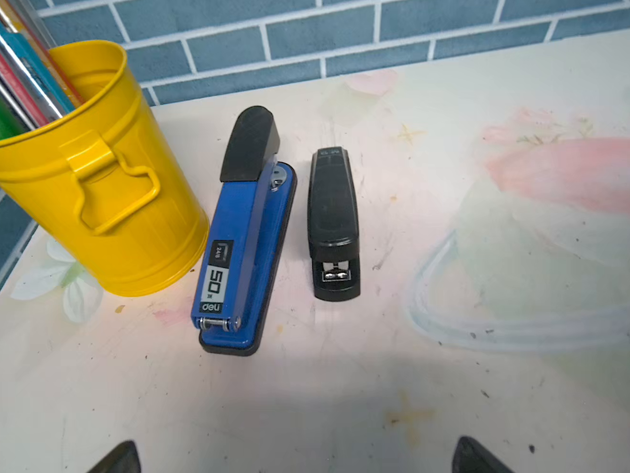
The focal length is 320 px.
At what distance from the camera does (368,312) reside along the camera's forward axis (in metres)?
0.191

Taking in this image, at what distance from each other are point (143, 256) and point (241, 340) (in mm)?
79

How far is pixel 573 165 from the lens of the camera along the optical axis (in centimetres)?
24.9

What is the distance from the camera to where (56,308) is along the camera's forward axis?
0.705 feet

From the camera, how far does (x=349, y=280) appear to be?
189 mm

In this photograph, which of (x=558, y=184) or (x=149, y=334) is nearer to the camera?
(x=149, y=334)

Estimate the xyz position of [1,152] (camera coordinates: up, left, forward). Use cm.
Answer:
(3.3, 13.3, 13.0)

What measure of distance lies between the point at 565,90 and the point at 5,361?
47.7 cm

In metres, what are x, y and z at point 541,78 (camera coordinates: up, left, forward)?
(0.134, -0.208, 0.321)

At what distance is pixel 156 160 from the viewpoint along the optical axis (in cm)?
17.8

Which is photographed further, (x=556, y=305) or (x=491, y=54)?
(x=491, y=54)

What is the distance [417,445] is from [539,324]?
0.092 meters

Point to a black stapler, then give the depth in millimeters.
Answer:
(333,221), 183 millimeters

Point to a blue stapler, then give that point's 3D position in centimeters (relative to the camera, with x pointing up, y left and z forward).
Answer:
(244, 250), at (-0.8, 3.9, 17.3)

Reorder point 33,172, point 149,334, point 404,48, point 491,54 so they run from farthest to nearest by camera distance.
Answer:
1. point 404,48
2. point 491,54
3. point 149,334
4. point 33,172

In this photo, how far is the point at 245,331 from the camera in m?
0.176

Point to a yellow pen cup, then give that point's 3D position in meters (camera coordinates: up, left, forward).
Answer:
(84, 171), at (0.028, 0.107, 0.144)

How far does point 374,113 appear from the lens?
0.318 metres

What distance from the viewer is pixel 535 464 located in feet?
0.459

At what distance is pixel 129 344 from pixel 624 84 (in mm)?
437
